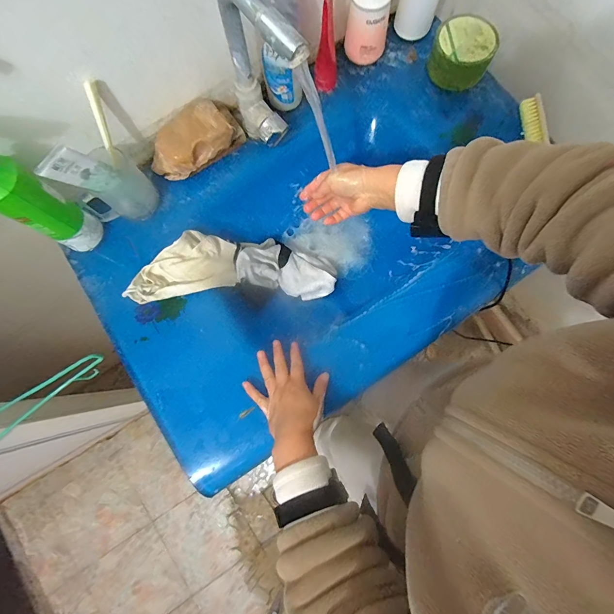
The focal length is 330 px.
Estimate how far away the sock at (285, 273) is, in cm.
60.3
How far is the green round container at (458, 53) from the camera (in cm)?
56.1
